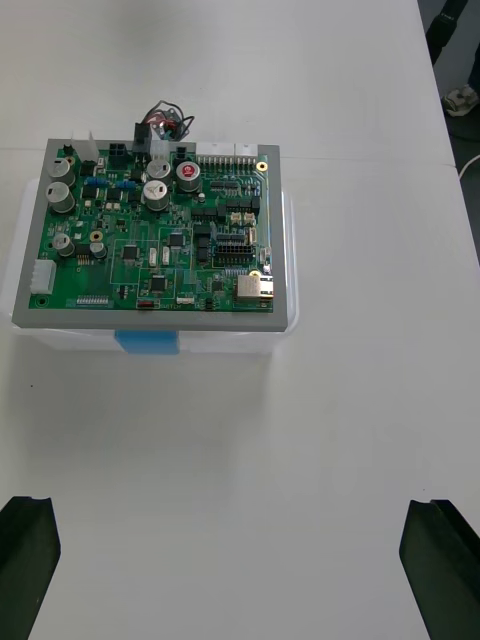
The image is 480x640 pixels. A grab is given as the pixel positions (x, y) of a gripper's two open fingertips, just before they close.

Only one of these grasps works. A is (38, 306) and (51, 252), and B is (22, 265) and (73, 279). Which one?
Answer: B

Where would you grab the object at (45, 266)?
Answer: [[26, 244], [61, 316]]

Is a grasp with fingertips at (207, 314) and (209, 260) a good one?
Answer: No

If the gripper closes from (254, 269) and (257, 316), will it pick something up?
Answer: Yes

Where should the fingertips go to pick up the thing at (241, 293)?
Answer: [[253, 267], [254, 318]]

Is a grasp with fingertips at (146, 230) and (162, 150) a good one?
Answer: Yes

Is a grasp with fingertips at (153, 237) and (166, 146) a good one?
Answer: Yes

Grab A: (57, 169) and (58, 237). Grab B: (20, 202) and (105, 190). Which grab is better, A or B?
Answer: B

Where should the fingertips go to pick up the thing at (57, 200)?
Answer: [[31, 202], [96, 201]]

